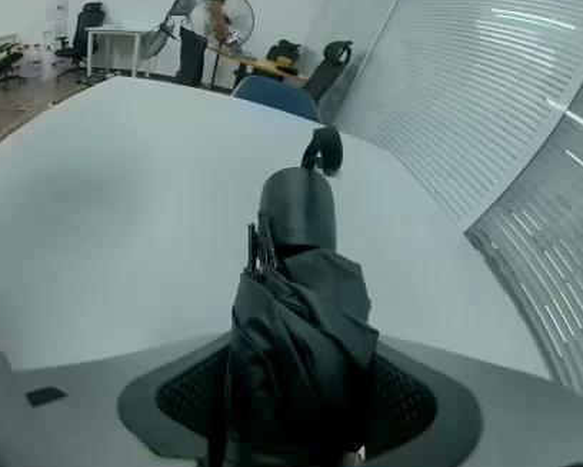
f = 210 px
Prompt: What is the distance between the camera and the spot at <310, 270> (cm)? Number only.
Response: 9.7

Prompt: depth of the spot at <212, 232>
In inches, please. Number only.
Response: 9.8

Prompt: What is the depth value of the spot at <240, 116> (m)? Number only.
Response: 0.515

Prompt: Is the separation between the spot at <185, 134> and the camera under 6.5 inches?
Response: Nope

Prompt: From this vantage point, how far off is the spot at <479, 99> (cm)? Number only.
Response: 43.9

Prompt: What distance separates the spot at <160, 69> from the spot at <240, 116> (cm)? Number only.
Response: 311.6

